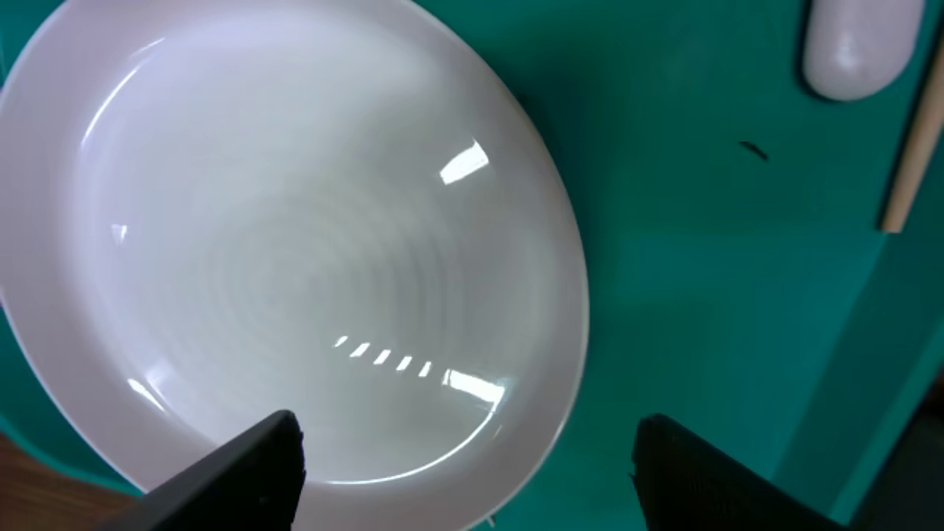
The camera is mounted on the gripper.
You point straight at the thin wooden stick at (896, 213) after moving 0.112 meters right and 0.031 meters up.
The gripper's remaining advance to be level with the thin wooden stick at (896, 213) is 0.048 meters.
